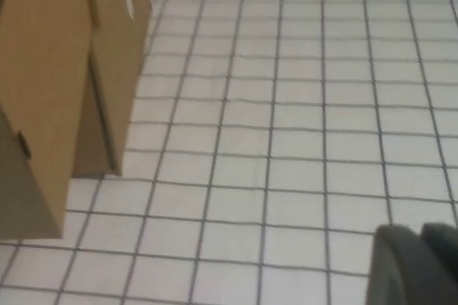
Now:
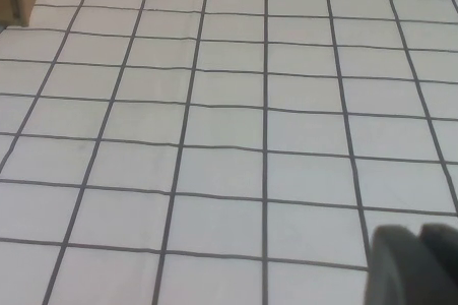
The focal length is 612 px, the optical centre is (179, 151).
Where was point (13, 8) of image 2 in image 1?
[110, 162]
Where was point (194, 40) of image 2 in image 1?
[263, 189]
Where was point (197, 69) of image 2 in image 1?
[267, 223]
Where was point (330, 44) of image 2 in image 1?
[384, 194]
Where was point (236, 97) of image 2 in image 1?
[302, 255]
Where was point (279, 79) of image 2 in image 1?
[339, 236]
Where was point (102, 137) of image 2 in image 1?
[192, 300]
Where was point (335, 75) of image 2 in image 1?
hidden
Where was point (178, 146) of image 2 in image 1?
out of view
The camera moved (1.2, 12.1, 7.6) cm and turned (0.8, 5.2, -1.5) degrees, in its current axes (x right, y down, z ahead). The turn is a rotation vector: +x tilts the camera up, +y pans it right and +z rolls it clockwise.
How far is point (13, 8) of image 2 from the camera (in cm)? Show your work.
In image 1: (110, 162)
Lens distortion: small
With the camera's turn undone = (110, 162) rotated by (-0.8, -5.2, 1.5) degrees = (53, 168)
Disparity in y = 168 - 8 = 160 px
Pixels from centre = 168 - 151 = 17 px
Depth = (focal length * move down - pixels from centre * move ahead) / disparity = (612 * 12.1 - 17 * 7.6) / 160 = (7405.2 - 129.2) / 160 = 7276 / 160 = 45.5 cm
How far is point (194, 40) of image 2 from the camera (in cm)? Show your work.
In image 1: (263, 189)
Lens distortion: small
With the camera's turn undone = (263, 189) rotated by (-0.8, -5.2, 1.5) degrees = (206, 199)
Disparity in y = 199 - 40 = 159 px
Pixels from centre = 199 - 151 = 48 px
Depth = (focal length * move down - pixels from centre * move ahead) / disparity = (612 * 12.1 - 48 * 7.6) / 159 = (7405.2 - 364.8) / 159 = 7040.4 / 159 = 44.3 cm
